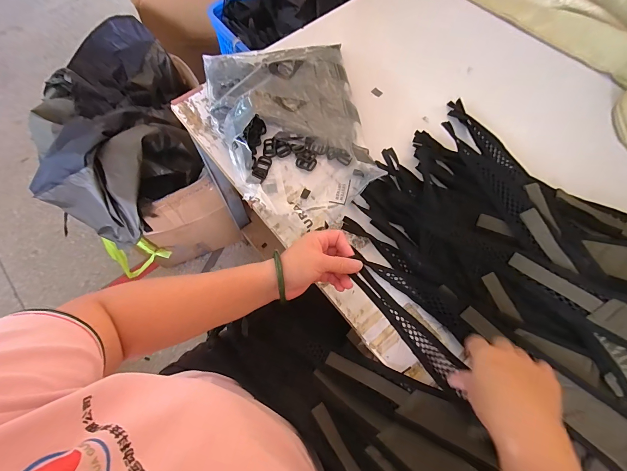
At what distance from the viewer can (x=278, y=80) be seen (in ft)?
1.795

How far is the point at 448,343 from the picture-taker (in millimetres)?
461

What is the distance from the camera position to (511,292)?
0.464 m

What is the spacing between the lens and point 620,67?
24.75 inches

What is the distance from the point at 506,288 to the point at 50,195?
3.051 feet

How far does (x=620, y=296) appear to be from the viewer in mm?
434

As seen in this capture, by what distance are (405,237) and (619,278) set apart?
28.6 cm

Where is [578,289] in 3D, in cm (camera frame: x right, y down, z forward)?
(37.4, 7.7, 44.4)

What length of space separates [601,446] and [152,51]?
1.301 metres

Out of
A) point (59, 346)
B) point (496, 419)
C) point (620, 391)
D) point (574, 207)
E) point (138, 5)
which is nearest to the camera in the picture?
point (59, 346)

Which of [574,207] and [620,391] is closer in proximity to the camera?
[620,391]

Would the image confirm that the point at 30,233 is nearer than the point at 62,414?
No

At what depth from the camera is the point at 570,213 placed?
537mm

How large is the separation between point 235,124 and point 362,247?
305 millimetres

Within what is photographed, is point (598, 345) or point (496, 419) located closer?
point (496, 419)

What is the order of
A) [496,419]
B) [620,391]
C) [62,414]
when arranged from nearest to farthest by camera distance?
1. [62,414]
2. [496,419]
3. [620,391]

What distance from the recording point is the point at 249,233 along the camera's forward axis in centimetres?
109.6

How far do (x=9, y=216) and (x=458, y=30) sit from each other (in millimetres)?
1695

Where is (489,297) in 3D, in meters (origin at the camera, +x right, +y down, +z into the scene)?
(0.261, 0.092, 0.462)

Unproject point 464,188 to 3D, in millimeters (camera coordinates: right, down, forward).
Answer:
(255, -80, 529)

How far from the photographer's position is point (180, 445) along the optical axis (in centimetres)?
20.5

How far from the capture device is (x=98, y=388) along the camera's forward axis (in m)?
0.196

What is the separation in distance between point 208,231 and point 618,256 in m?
0.997
